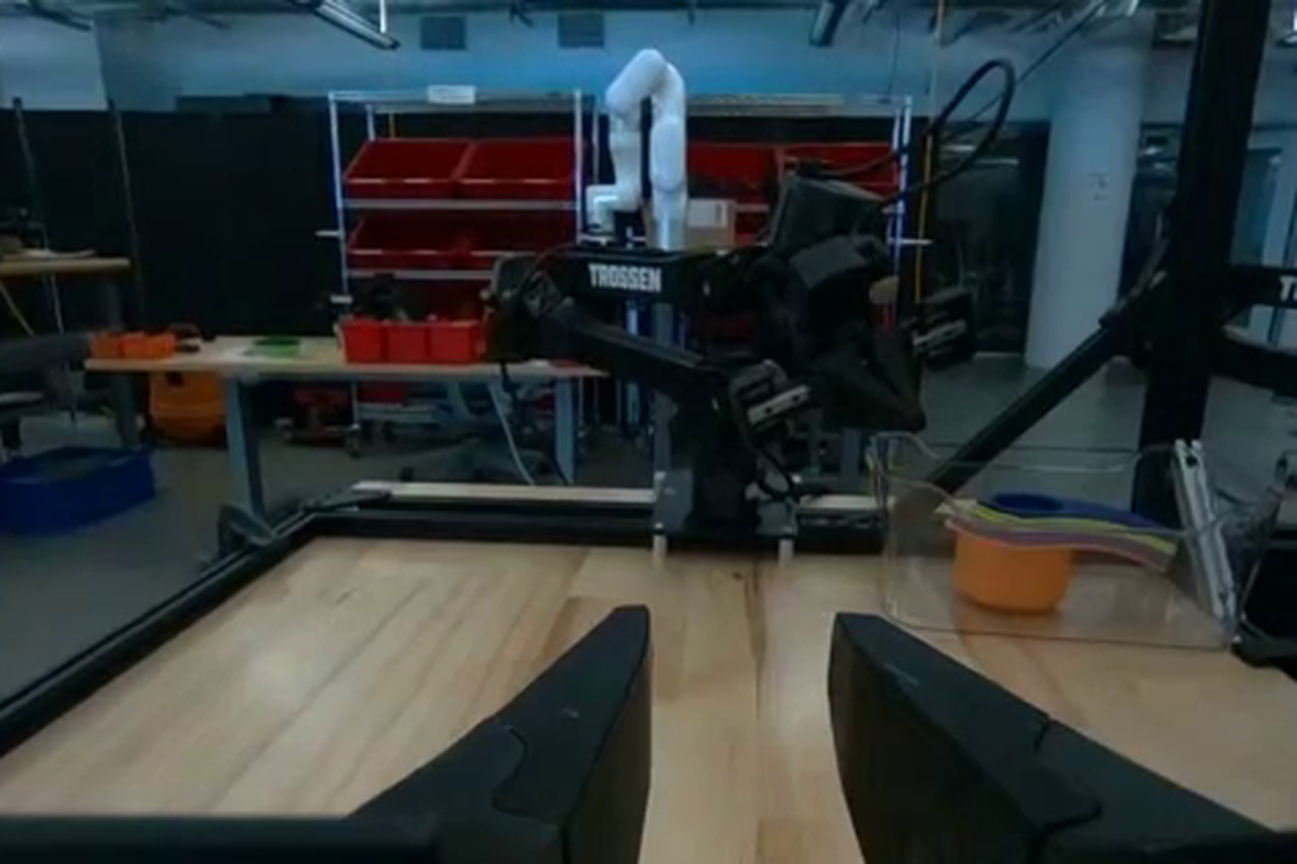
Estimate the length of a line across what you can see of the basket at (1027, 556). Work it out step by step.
True size ≈ 27.4 cm
Opposite edges: (888, 530), (1259, 552)
Apparent size = √((1259 - 888)² + (552 - 530)²) = 372 px
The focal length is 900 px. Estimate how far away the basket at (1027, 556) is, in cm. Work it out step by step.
Distance = focal length × true size / apparent size = 900 × 27.4 / 372 = 66.3 cm
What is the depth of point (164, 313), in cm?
437.4
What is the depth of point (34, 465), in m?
3.707
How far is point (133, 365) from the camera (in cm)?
301.6
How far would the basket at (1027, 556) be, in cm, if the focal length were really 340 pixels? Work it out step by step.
Distance = focal length × true size / apparent size = 340 × 27.4 / 372 = 25.0 cm
